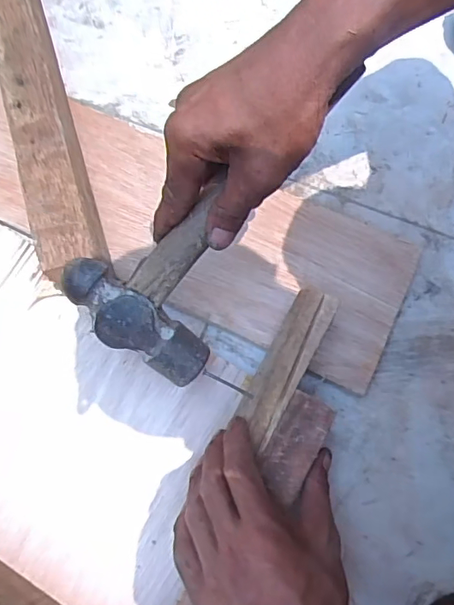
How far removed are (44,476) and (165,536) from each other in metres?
0.112

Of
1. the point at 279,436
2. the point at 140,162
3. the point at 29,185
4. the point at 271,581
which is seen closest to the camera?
the point at 271,581

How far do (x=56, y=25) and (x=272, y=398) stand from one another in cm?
47.2

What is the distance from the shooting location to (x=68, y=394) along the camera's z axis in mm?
426

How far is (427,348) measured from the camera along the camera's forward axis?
43.7 centimetres

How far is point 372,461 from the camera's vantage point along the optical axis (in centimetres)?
41.4

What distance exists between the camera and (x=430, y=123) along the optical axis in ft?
1.637

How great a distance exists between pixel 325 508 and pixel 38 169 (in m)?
0.348

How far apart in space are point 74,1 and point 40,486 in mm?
505

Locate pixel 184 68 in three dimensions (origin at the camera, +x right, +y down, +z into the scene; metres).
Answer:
(-0.046, -0.253, 0.527)

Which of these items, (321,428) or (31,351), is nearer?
(321,428)

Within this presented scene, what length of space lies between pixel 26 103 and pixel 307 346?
0.320 m

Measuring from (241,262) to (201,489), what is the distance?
0.662 ft

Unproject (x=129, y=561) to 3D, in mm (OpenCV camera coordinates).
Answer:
(-75, 202, 395)

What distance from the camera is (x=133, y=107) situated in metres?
0.517

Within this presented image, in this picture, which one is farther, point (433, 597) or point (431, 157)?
point (431, 157)

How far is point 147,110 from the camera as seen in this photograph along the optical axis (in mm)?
516

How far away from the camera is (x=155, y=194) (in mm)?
480

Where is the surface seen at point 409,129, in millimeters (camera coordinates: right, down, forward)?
(189, -180, 496)

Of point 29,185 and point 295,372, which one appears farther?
point 29,185

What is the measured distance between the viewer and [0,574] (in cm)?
38.6

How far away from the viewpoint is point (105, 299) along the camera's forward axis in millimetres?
343

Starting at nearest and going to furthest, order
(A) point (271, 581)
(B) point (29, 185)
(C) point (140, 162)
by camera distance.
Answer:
(A) point (271, 581)
(B) point (29, 185)
(C) point (140, 162)
